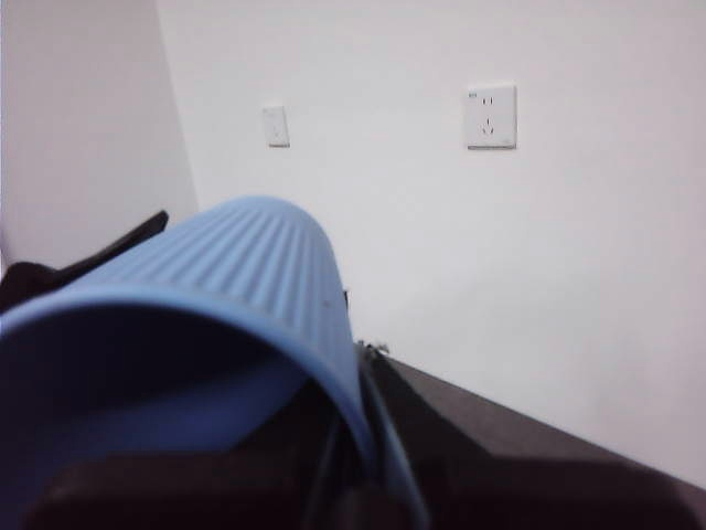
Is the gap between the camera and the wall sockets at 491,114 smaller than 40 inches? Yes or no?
yes
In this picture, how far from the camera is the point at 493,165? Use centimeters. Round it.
76 centimeters
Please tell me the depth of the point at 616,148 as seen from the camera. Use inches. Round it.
25 inches
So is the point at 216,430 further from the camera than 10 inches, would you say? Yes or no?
no
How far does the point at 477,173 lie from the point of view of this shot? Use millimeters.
780 millimeters
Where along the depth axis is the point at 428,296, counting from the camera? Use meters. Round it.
0.94 meters
